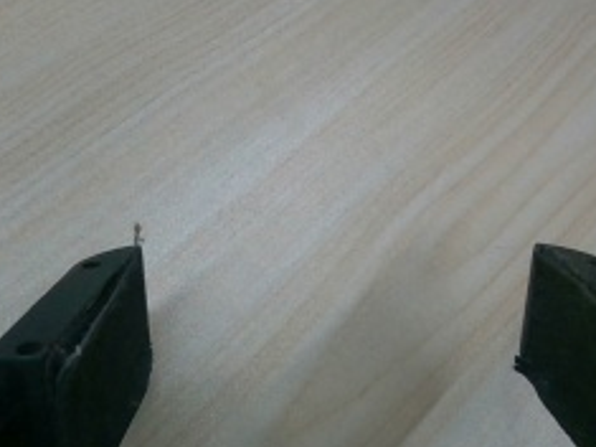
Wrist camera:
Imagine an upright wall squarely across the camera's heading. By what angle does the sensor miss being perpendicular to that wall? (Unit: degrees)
26
